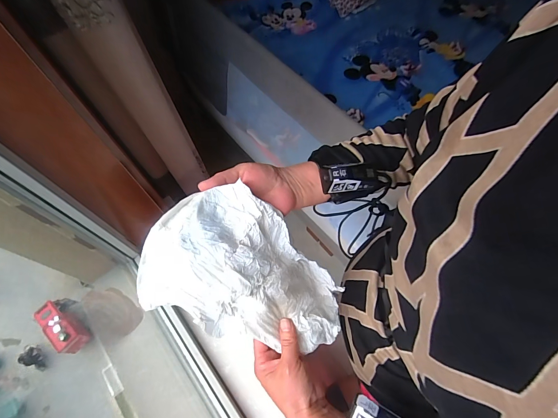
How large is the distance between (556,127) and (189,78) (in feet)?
3.566

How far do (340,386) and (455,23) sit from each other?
1.590 metres

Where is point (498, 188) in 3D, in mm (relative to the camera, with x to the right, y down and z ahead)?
(152, -14, 213)

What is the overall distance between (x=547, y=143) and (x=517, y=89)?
5.2 cm

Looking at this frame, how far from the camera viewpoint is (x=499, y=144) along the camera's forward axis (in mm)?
224

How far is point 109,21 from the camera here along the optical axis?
539mm

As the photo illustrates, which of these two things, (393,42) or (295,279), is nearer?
(295,279)

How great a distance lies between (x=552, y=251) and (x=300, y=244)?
3.935 feet

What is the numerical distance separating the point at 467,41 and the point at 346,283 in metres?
1.353

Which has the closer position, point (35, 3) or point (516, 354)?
point (516, 354)

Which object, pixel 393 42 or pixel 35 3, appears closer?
pixel 35 3

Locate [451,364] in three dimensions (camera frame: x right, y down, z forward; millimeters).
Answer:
(134, 122, 240)

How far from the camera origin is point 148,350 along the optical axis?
72.2 centimetres

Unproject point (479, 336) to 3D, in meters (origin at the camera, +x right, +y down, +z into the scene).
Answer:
(0.142, 0.090, 0.218)

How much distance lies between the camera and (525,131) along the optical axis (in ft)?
0.680

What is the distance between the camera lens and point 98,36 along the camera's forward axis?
1.805 ft

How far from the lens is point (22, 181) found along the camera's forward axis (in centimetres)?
46.5

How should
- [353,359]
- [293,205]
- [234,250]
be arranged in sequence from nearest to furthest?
[234,250] < [293,205] < [353,359]

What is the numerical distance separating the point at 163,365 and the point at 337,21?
4.913ft

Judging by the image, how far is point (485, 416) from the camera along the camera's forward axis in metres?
0.213

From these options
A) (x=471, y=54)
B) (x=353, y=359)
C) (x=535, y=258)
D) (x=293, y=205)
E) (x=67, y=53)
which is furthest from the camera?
(x=471, y=54)

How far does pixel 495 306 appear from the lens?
0.684 ft

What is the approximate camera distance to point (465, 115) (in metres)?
0.251
